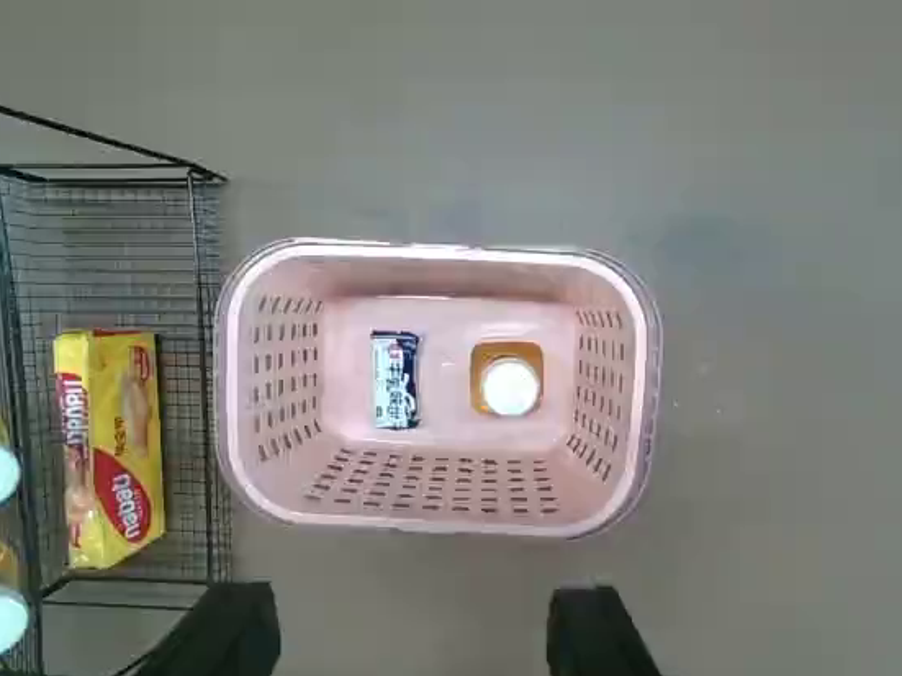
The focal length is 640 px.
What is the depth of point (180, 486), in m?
0.623
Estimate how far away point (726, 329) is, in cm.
58.2
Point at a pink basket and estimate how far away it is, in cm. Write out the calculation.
Location: (423, 256)
Edges: (214, 379), (659, 398)
Size in the image = √((659 - 214)² + (398 - 379)²) = 445 px
Actual size ≈ 30.0 cm
Distance from the camera = focal length × actual size / size in the image = 640 × 30.0 / 445 = 43.1 cm
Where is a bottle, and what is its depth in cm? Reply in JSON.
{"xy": [508, 385], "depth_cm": 43.1}
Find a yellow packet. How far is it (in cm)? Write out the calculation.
Location: (108, 444)
Edges: (105, 331), (119, 563)
Size in the image = √((119 - 105)² + (563 - 331)²) = 232 px
Actual size ≈ 20.3 cm
Distance from the camera = focal length × actual size / size in the image = 640 × 20.3 / 232 = 56.0 cm
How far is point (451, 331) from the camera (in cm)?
58.7
